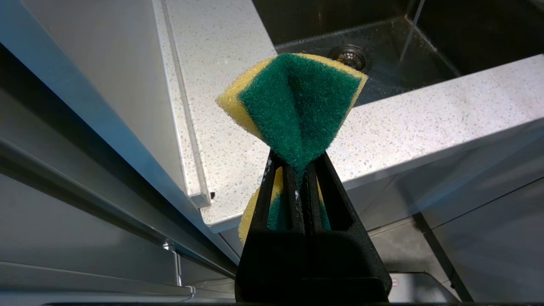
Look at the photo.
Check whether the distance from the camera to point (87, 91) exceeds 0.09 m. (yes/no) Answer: Yes.
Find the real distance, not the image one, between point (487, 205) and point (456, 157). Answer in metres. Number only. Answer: 0.467
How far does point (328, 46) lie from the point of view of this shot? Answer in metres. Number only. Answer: 0.776
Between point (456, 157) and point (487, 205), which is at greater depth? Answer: point (487, 205)
